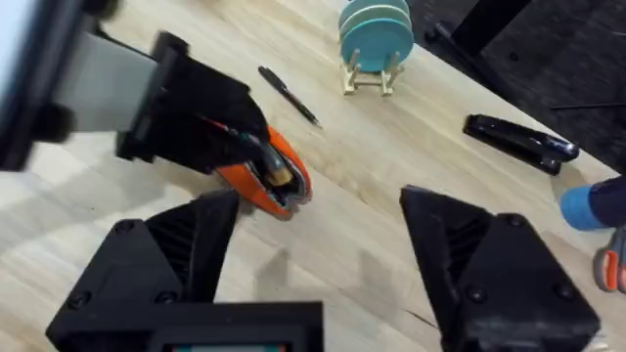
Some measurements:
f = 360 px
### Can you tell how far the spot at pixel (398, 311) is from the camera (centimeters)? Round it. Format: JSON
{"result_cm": 53}

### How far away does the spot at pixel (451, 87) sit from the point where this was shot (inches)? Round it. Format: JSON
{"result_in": 25}

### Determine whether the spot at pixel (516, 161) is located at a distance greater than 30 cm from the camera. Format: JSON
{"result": true}

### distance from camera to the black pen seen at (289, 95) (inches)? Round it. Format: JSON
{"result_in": 23}

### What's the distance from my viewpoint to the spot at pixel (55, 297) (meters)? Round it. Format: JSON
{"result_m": 0.47}

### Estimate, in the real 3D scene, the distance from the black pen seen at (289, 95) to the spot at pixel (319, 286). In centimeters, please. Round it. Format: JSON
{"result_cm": 30}

